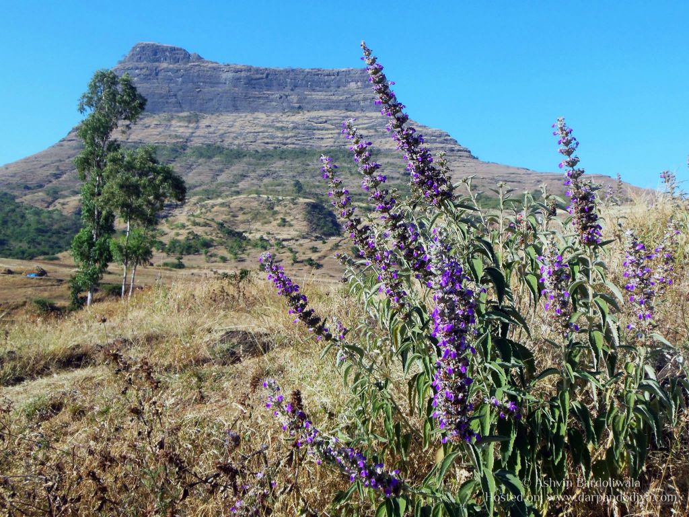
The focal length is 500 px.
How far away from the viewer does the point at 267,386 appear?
104 inches

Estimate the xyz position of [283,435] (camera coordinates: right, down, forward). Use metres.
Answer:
(-0.41, 1.20, 3.35)

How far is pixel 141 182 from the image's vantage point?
2731cm

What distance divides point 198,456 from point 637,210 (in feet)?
29.3

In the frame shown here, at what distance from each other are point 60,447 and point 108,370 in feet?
6.58

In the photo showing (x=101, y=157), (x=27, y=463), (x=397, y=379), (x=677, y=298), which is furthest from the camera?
(x=101, y=157)

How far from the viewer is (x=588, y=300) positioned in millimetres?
2469

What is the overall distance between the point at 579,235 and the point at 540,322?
4.76ft

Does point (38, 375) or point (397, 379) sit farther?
point (38, 375)

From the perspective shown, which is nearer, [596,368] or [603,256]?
[596,368]

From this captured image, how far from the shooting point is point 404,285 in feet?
9.54

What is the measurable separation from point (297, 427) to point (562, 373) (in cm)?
134

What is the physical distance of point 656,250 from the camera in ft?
13.6

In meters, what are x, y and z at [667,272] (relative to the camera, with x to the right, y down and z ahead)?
(2.58, 0.11, 3.96)

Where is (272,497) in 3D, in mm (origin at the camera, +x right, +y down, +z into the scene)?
(-386, 1284, 2670)

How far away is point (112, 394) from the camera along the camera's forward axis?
4.85 meters

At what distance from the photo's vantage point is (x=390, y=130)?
2.81 m

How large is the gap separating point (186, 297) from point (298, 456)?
800 centimetres

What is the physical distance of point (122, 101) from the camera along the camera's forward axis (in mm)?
29266

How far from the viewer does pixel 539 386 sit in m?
3.20

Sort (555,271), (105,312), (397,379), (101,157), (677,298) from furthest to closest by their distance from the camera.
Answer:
(101,157), (105,312), (677,298), (397,379), (555,271)

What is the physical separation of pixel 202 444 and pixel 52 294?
34.3m

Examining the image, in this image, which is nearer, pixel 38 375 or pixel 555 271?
pixel 555 271
